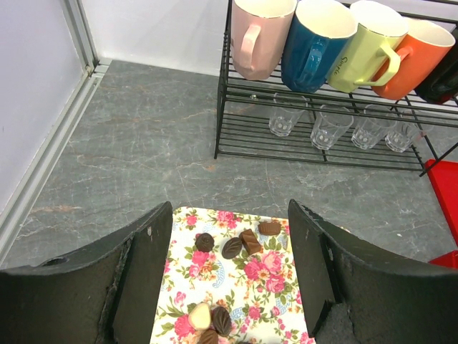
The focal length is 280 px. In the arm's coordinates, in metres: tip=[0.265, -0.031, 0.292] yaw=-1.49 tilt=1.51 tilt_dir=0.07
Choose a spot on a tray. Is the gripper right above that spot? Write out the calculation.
Tray: pixel (256, 287)
Going straight down, the gripper lands at: (203, 306)
Offset right in the picture ~ 0.075 m
Offset up in the picture ~ 0.030 m
Picture right, in the arm's axes = (cos(yaw), sin(yaw)) = (cos(-1.49), sin(-1.49)) = (0.081, -0.997)
Picture up, in the arm's axes = (-sin(yaw), cos(yaw)) = (0.997, 0.081)
Move = offset right * picture right + offset up * picture up = 0.075 * (0.081, -0.997) + 0.030 * (0.997, 0.081) = (0.036, -0.072) m
Target = tip + move = (0.265, -0.031) + (0.036, -0.072) = (0.301, -0.103) m
Distance to move = sqrt(0.036**2 + (-0.072)**2) = 0.080 m
Lined up (within 0.02 m)? 0.080 >= 0.02, so no
